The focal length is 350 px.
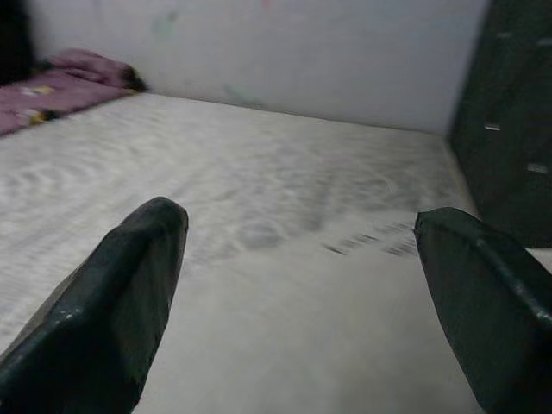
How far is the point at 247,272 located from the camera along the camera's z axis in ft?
1.22

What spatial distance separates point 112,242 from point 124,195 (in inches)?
30.13

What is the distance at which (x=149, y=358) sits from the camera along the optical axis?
3.05 inches

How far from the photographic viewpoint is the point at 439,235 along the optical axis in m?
0.09

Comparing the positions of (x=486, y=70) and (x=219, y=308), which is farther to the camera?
(x=486, y=70)

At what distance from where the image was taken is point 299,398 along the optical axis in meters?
0.23

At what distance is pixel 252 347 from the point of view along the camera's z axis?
0.27 meters

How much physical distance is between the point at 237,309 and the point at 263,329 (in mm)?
37

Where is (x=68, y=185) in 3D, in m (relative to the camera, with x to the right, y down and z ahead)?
(-0.478, -0.039, 0.802)

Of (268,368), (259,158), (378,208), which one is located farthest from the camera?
(259,158)

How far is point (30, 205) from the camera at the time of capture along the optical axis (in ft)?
2.36

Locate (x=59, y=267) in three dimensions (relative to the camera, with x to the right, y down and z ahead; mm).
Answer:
(-352, 107, 566)

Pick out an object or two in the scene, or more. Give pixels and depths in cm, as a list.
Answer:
- pillow (302, 328): 28.5 cm

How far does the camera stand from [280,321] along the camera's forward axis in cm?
29.1

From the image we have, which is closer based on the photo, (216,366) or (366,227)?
(216,366)

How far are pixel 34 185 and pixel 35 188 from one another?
1.7cm

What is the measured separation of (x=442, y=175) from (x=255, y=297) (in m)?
0.81

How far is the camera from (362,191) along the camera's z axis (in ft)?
2.83
